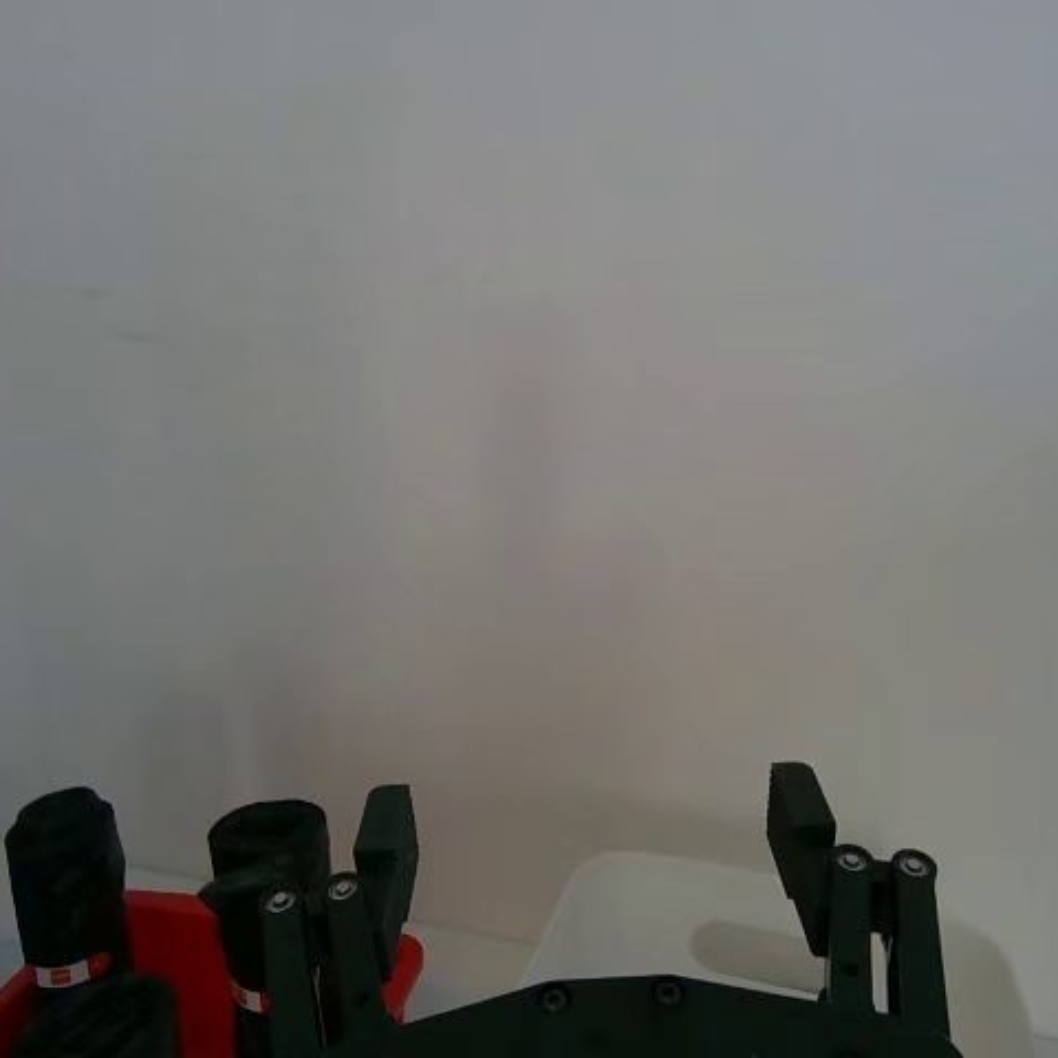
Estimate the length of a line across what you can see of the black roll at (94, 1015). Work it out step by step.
Real size ≈ 3.9 cm
Opposite edges: (40, 1015), (175, 1015)
Size in the image = 175 - 40 = 135 px
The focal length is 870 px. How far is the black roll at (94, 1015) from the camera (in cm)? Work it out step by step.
Distance = focal length * real size / size in the image = 870 * 3.9 / 135 = 25.1 cm
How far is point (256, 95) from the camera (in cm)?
43.7
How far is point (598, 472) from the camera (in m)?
0.446
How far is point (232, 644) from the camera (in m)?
0.522
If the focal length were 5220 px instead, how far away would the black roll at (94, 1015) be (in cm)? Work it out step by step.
Distance = focal length * real size / size in the image = 5220 * 3.9 / 135 = 150.8 cm
